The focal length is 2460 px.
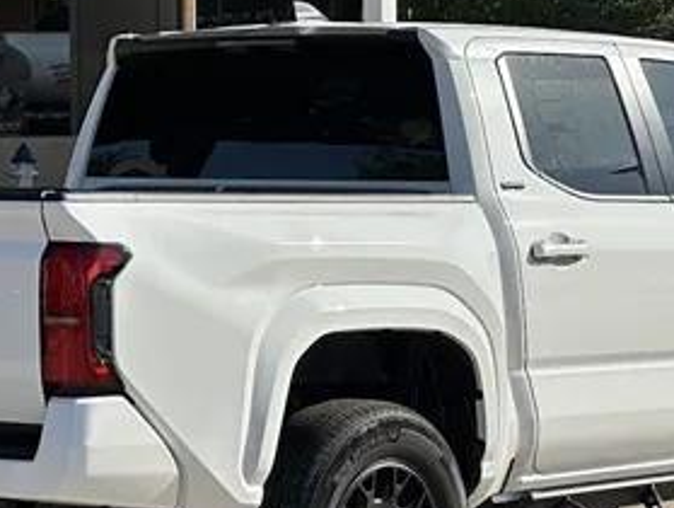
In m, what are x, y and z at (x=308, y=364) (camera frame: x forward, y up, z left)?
(7.31, -0.33, 0.09)

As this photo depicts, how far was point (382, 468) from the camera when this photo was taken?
7.10 m

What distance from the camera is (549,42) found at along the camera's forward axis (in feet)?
26.8

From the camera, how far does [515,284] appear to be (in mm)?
7573

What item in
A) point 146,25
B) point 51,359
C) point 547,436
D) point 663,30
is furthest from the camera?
point 663,30

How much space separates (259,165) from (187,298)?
5.40 ft

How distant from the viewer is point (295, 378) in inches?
286

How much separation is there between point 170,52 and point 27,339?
2.20 m

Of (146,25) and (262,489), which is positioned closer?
(262,489)

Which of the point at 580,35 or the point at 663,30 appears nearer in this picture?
the point at 580,35

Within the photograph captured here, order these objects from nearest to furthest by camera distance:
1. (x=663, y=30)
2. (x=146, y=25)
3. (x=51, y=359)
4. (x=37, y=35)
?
(x=51, y=359), (x=146, y=25), (x=663, y=30), (x=37, y=35)

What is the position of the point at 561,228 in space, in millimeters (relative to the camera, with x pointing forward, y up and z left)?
(7772, 80, -710)

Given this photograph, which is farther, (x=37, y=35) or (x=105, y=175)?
(x=37, y=35)

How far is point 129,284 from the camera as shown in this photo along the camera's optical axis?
6.51 m

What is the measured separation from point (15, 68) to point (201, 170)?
5557 cm

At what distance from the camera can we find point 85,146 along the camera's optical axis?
862 cm

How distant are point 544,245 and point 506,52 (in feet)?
2.41

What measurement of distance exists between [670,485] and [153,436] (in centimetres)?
224

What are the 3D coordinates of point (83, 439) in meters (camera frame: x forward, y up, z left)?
(6.42, -0.48, 0.66)

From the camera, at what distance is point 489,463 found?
7.49 metres

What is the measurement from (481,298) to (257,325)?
2.99ft

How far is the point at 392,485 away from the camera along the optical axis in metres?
7.17

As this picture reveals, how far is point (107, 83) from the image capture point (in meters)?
8.66
